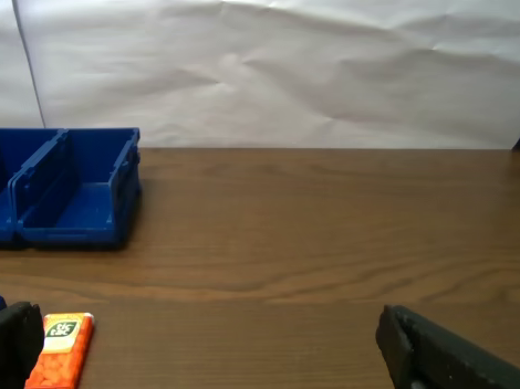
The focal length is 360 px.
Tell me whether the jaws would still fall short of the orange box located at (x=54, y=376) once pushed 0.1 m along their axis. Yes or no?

no

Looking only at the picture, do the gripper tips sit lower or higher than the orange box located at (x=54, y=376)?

higher

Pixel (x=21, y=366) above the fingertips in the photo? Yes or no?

no

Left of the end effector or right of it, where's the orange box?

left

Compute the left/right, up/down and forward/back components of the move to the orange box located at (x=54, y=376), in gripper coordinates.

0.108 m to the left, 0.147 m down and 0.080 m forward

